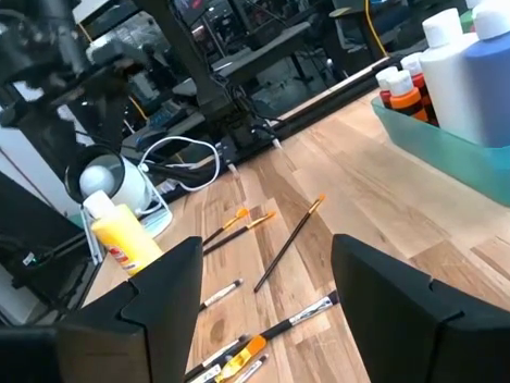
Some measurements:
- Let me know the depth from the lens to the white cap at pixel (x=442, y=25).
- About 11.7 inches from the camera.
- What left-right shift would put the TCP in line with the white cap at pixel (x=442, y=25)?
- Looks like 6.3 inches right.
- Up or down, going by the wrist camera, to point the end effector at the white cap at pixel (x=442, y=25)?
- Up.
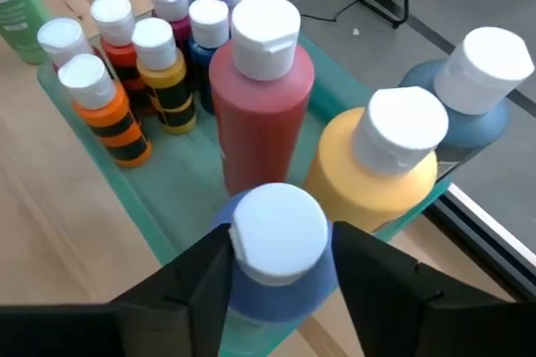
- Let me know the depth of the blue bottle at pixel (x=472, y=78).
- About 4.8 inches from the camera.
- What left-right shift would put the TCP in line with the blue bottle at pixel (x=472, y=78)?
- Looks like 2.8 inches right.
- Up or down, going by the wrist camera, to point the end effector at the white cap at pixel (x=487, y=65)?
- Up.
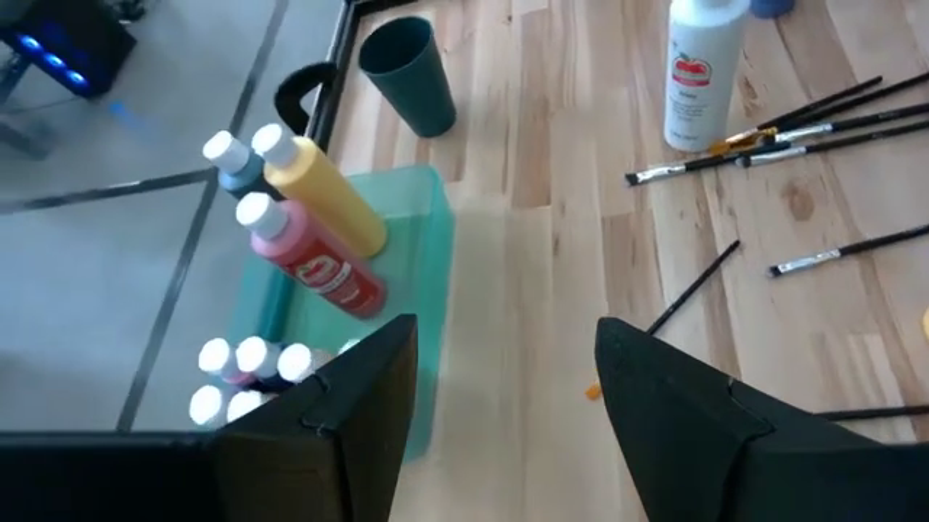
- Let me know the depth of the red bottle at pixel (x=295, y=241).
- About 13.1 inches from the camera.
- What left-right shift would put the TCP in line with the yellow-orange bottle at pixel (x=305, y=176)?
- Looks like 5.5 inches left.
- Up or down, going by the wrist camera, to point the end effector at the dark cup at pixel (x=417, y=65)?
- Up.
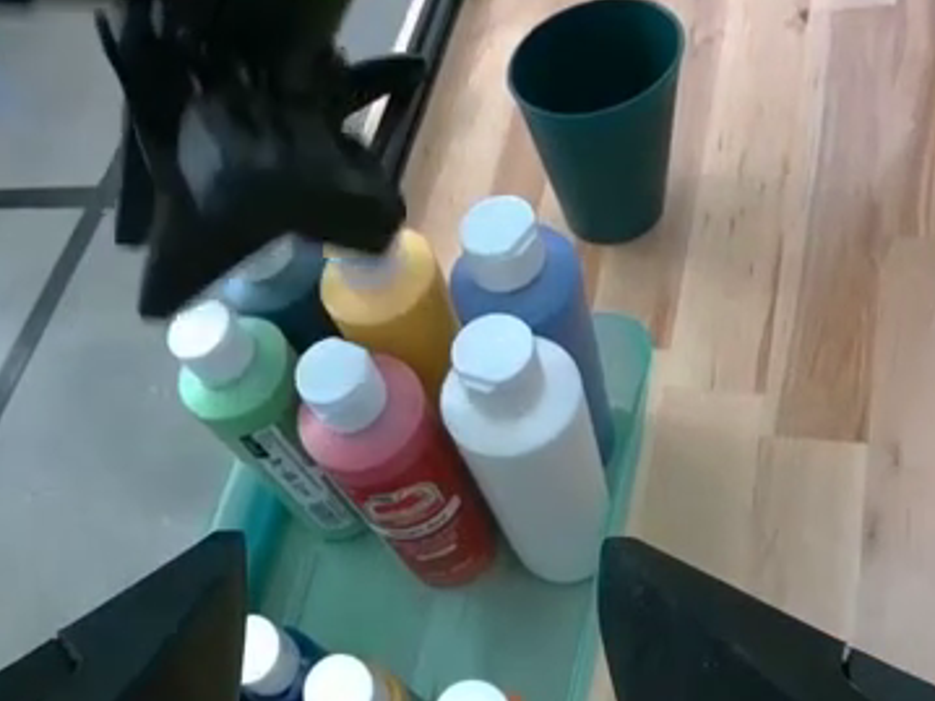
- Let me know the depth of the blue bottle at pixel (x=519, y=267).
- About 11.5 inches from the camera.
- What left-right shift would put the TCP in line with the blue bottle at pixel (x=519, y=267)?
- Looks like 1.9 inches right.
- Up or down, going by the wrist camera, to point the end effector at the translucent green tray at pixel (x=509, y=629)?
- Down.
